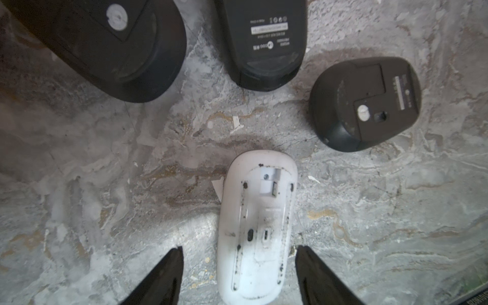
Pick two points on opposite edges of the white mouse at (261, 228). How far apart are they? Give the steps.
True span ≈ 5.2 cm
Edge pixels: (218, 224), (290, 232)
Apparent span = √((290 − 218)² + (232 − 224)²) = 72 px
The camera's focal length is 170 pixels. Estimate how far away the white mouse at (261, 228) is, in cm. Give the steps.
Depth = focal length × true span ÷ apparent span = 170 × 5.2 ÷ 72 = 12.3 cm
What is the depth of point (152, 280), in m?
0.07
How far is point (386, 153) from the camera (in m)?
0.16
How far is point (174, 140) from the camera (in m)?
0.12
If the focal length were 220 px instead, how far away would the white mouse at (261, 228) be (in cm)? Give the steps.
Depth = focal length × true span ÷ apparent span = 220 × 5.2 ÷ 72 = 15.9 cm
